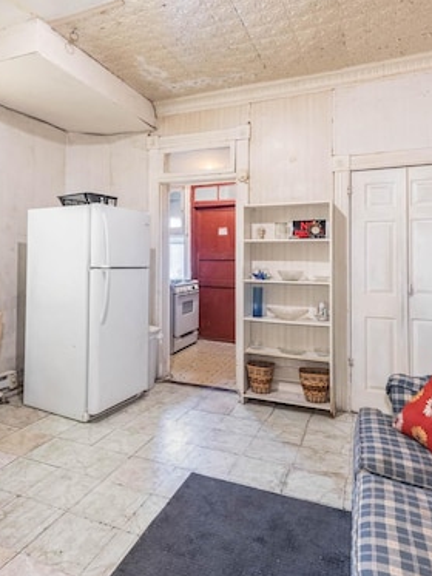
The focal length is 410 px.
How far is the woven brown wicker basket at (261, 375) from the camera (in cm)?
365.2
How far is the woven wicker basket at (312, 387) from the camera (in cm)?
344.1
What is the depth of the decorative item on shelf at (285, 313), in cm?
368.9
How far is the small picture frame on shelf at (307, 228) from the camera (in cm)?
355.2
